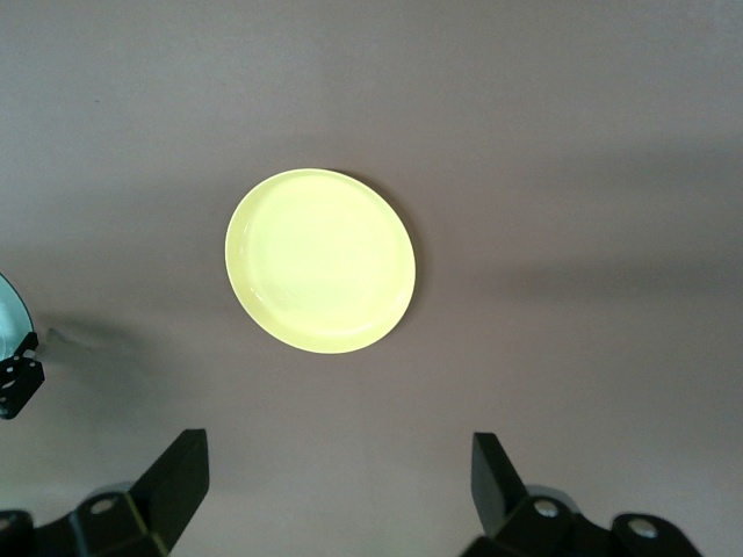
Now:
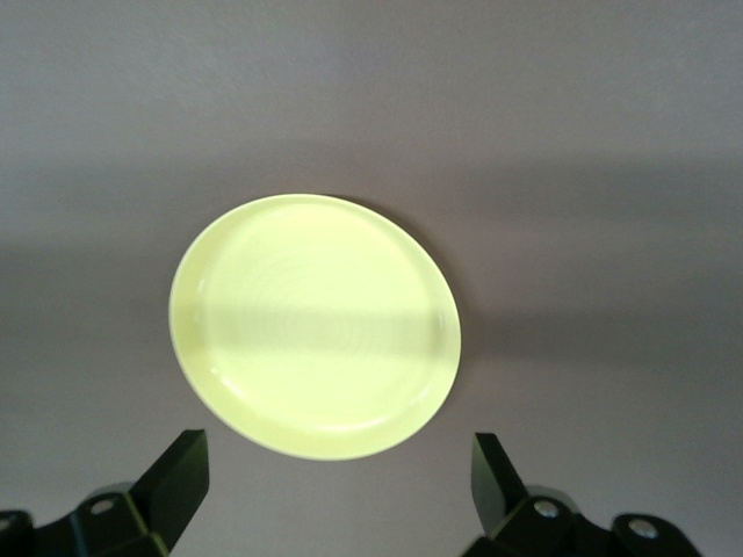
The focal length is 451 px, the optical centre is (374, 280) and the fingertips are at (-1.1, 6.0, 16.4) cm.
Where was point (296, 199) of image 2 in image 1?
[298, 173]
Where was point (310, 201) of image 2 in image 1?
[307, 174]
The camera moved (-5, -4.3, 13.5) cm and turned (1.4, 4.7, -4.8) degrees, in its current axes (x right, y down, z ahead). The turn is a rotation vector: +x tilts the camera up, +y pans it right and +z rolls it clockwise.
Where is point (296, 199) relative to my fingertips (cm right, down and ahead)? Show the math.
Match in image 1: (298, 173)
Lens distortion: small, but the shift is too small to rely on once the turn is undone
Estimated depth ≈ 25.8 cm
Right of the camera = (x - centre x) · depth / focal length = (296 - 374) · 25.8 / 451 = -4.5 cm
Down from the camera = (y - centre y) · depth / focal length = (199 - 280) · 25.8 / 451 = -4.6 cm
From the fingertips = (right, down, depth) - fingertips = (-4.5, -4.6, 25.8) - (-1.1, 6.0, 16.4) = (-3.4, -10.6, 9.4) cm
Between the fingers? no
